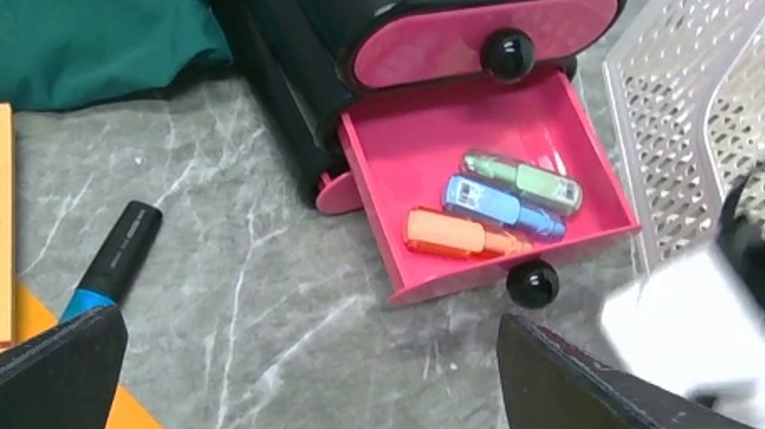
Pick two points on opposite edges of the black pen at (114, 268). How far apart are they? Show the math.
Real size: about 2.7 cm
Edges: (94, 257), (133, 280)
Size in the image = sqrt((133 - 94)^2 + (280 - 257)^2) = 45 px
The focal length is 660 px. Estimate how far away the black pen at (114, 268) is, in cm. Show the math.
Depth = focal length * real size / size in the image = 660 * 2.7 / 45 = 39.6 cm
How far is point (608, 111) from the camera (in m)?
0.598
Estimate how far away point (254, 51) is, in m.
0.454
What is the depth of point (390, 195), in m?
0.405
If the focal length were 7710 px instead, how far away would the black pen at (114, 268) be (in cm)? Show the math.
Depth = focal length * real size / size in the image = 7710 * 2.7 / 45 = 462.6 cm
